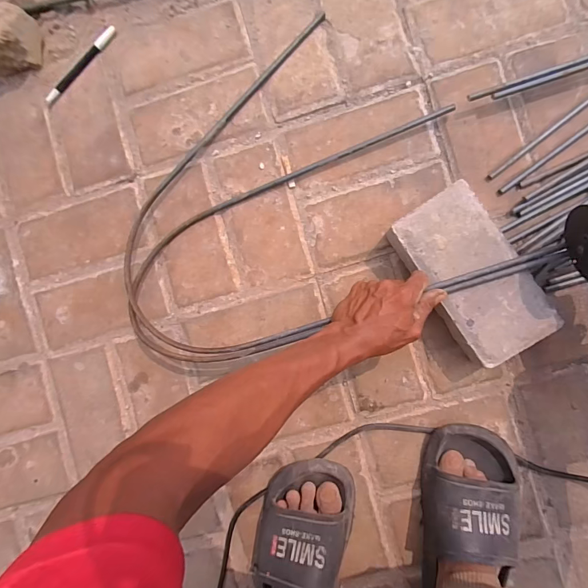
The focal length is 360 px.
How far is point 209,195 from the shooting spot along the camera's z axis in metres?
0.53

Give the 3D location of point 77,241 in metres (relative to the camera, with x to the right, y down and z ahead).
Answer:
(-0.315, -0.076, 0.554)

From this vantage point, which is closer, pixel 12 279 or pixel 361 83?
pixel 361 83

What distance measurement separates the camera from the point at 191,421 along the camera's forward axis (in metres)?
0.25

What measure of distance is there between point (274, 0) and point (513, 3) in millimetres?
330

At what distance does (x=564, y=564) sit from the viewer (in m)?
0.45

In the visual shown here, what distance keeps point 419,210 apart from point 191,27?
429mm

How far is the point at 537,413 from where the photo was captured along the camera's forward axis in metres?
0.46

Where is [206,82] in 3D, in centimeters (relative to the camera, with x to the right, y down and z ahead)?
(-12.3, -30.3, 53.3)

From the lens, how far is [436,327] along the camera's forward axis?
1.560ft

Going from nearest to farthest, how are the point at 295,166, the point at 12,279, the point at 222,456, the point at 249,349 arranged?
the point at 222,456
the point at 249,349
the point at 295,166
the point at 12,279

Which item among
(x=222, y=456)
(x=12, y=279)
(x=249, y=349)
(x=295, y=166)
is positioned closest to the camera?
(x=222, y=456)

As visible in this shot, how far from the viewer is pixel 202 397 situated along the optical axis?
0.877ft

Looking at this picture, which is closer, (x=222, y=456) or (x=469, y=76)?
(x=222, y=456)

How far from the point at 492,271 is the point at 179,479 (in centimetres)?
37.5

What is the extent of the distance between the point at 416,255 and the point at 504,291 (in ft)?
0.35

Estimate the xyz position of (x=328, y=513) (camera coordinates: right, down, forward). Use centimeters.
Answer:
(4.6, 28.1, 46.2)

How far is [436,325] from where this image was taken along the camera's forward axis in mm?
476

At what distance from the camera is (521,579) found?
45.8 cm

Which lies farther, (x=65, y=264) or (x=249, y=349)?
(x=65, y=264)

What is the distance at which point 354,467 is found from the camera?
0.49 meters

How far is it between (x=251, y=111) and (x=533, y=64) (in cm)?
38.2

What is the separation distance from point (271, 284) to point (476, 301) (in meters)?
0.26
